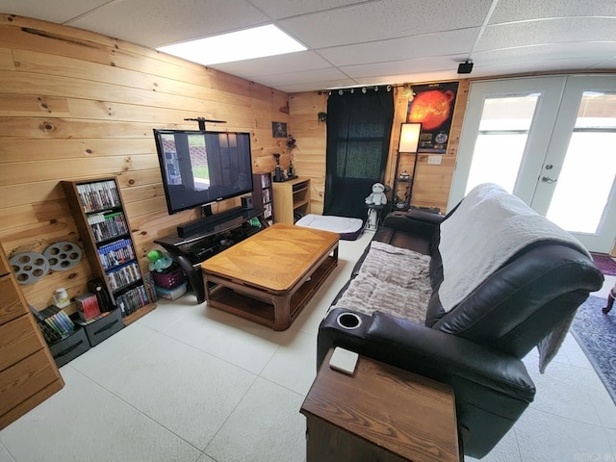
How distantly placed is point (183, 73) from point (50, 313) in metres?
2.27

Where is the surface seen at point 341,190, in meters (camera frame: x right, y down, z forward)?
(0.57, -0.71, 4.23)

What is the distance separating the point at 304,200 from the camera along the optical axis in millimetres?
4496

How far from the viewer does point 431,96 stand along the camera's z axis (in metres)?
3.38

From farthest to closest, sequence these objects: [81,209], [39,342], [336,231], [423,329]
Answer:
[336,231] → [81,209] → [39,342] → [423,329]

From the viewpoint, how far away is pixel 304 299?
2156 millimetres

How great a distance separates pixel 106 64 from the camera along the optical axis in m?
1.81

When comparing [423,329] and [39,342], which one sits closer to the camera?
[423,329]

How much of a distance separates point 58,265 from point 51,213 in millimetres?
358

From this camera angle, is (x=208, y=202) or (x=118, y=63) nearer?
(x=118, y=63)

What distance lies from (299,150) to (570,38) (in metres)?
3.33

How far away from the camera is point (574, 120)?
2867mm

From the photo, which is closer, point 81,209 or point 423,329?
point 423,329

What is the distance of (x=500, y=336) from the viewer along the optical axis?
0.97 metres

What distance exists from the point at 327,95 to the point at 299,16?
261 cm

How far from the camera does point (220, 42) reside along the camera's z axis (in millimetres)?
1949

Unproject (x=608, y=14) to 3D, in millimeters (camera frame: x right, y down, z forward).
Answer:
(1778, -1277, 1449)

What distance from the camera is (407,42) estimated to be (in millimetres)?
1926

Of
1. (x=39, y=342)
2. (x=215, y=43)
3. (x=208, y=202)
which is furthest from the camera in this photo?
(x=208, y=202)

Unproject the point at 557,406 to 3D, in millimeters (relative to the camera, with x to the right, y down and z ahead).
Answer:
(1398, 983, 1372)

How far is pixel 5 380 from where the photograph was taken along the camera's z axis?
1.24m

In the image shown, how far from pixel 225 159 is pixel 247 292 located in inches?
60.8

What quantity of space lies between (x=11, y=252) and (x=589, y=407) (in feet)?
11.5
